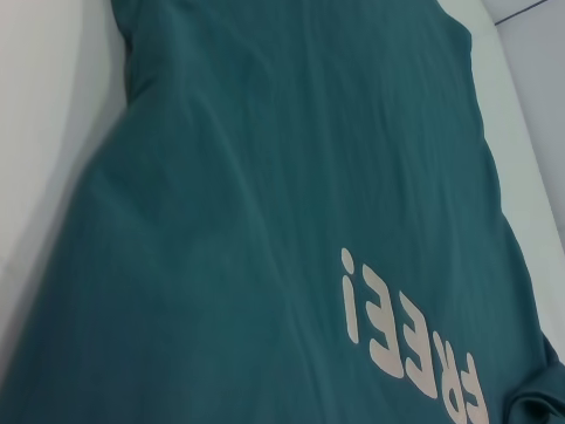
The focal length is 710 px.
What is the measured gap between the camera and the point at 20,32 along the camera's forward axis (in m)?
0.209

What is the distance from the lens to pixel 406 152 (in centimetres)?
49.6

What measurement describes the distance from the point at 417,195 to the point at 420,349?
0.128 meters

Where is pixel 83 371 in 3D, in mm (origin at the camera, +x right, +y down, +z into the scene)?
(-48, 38, 171)

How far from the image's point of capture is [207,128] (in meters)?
0.258

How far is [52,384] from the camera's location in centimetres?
16.3

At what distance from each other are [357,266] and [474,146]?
37.9 centimetres

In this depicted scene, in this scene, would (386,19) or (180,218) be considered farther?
(386,19)

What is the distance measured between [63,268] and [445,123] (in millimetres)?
498

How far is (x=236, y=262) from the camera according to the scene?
9.71 inches

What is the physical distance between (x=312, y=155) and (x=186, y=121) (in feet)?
0.394

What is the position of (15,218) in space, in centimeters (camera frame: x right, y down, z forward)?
(-6.9, 0.2, 18.2)

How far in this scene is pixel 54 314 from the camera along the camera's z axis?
17.3 cm

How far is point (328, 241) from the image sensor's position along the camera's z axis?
0.335m

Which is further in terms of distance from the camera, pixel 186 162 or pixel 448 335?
pixel 448 335

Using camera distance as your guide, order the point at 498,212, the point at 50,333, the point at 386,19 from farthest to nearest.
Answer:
the point at 498,212, the point at 386,19, the point at 50,333

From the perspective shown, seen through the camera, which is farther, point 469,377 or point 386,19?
point 386,19

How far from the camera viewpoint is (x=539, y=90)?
3.612 ft

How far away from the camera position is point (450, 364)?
16.56 inches

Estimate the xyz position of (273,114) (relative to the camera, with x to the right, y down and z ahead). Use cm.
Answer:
(-0.4, -4.5, 32.7)

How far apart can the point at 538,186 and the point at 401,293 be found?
2.128 ft

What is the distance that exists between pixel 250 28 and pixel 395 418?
0.643 feet

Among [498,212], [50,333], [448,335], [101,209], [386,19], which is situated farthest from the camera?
[498,212]
